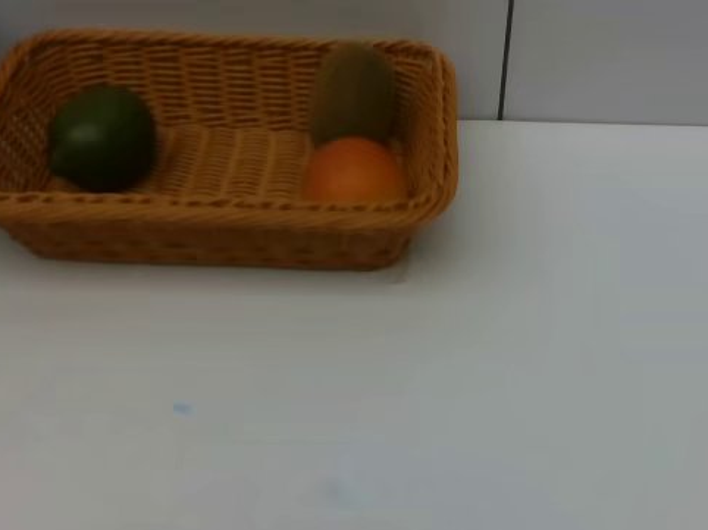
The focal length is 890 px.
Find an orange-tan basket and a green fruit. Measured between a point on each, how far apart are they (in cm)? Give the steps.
Orange-tan basket: pixel (213, 237), depth: about 53.4 cm
Green fruit: pixel (102, 135), depth: about 56.6 cm
Gap in the image plane: about 10.3 cm
Depth gap = 56.6 - 53.4 = 3.2 cm
Total distance = sqrt(gap in the image plane^2 + depth gap^2) = sqrt(10.3^2 + 3.2^2) = 10.8 cm
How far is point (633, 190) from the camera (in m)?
0.643
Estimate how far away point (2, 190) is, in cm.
55.8
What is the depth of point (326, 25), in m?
0.658
